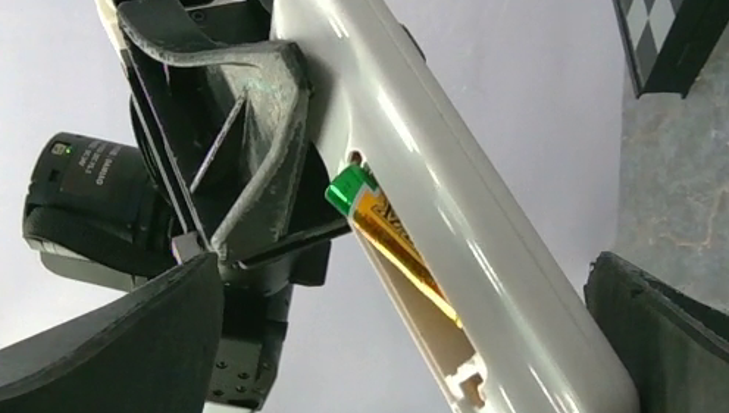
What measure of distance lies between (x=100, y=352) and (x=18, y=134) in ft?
2.51

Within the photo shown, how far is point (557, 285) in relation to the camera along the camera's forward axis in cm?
11.9

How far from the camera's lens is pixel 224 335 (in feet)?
1.03

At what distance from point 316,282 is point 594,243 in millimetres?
502

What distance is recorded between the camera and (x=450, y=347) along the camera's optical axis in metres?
0.14

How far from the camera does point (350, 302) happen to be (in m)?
0.76

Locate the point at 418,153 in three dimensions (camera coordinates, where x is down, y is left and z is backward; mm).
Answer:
(-11, -11, -129)

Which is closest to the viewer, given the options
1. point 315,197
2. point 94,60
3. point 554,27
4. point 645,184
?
point 315,197

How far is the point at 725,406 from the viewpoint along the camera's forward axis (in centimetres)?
8.1

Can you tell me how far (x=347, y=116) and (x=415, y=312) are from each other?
4.7 centimetres

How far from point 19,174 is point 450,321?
0.76 metres

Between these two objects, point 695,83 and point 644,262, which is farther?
point 644,262

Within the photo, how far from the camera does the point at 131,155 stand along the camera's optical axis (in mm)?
300

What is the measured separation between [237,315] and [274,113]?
0.603 ft

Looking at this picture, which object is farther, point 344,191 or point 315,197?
point 315,197

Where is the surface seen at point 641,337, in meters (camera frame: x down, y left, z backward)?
(0.023, -0.050, -0.110)

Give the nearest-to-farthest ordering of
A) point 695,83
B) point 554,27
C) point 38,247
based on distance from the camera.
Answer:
point 38,247 < point 695,83 < point 554,27

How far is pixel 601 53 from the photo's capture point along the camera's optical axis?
687 millimetres

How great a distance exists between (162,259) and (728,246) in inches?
13.93

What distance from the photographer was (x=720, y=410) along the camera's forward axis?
0.269 feet

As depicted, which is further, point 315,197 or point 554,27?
point 554,27

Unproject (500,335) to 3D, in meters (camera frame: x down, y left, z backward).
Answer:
(0.024, -0.026, -0.119)

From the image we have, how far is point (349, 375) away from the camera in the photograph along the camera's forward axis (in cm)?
78.2
